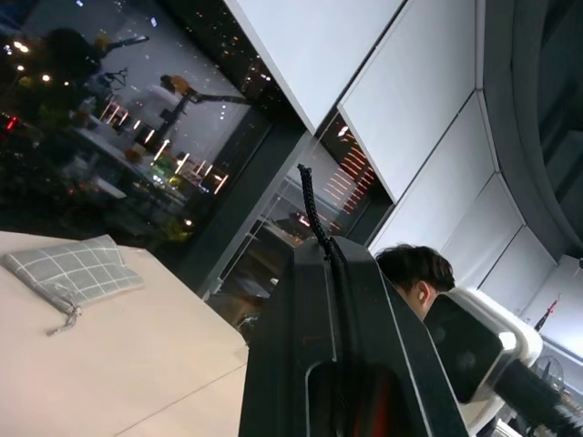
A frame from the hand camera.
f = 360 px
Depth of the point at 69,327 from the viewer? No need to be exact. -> about 18 in
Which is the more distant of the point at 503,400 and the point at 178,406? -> the point at 178,406
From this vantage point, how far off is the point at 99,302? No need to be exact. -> about 22 in
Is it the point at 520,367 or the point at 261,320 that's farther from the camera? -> the point at 520,367
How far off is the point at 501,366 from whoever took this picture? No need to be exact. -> about 6 in
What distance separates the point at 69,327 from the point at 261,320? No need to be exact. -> about 19 in
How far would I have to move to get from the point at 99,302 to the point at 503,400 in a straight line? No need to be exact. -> about 22 in
